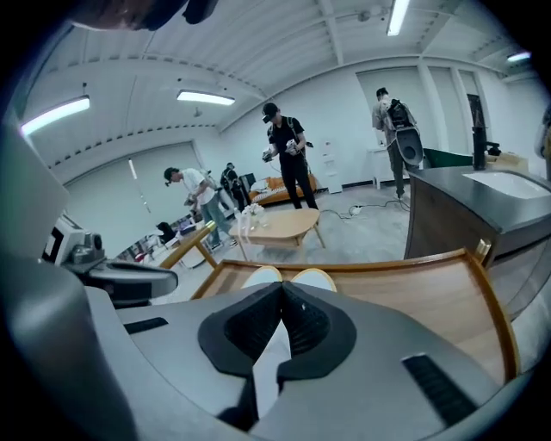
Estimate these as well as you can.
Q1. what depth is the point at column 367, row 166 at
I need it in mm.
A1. I'd estimate 2429 mm.

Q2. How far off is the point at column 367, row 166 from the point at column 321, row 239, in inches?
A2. The distance is about 90.8 in.

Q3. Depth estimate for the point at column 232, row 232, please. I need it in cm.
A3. Roughly 128.9 cm from the viewpoint.

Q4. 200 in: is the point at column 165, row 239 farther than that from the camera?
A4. no

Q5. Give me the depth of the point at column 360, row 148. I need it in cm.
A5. 232.3 cm.

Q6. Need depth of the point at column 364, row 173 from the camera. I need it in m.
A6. The depth is 2.521 m.

